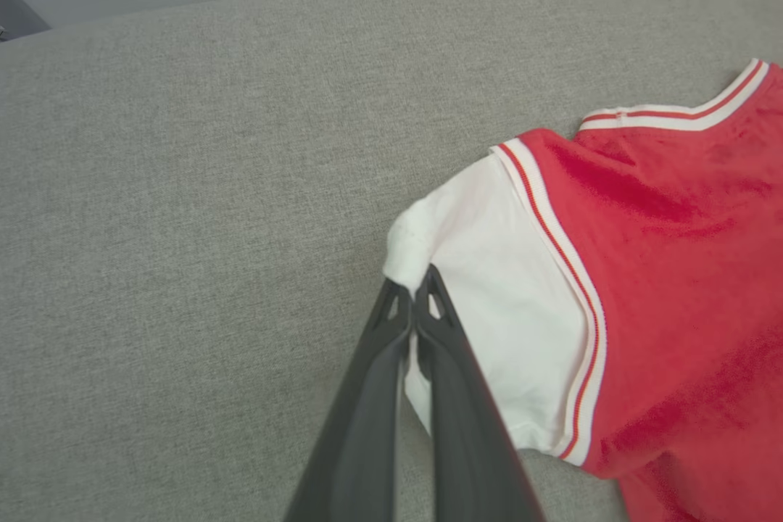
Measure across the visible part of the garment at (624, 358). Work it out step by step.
True span: about 20.9 cm
Opposite edges: (624, 108), (624, 497)
Apparent span = 497 - 108 = 389 px
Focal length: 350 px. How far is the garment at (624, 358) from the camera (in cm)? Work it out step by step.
Depth = focal length * true span / apparent span = 350 * 20.9 / 389 = 18.8 cm
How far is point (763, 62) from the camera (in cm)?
22.5
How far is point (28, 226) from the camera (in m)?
0.17
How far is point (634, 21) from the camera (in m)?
0.24
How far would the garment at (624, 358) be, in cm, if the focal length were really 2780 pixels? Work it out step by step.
Depth = focal length * true span / apparent span = 2780 * 20.9 / 389 = 149.4 cm
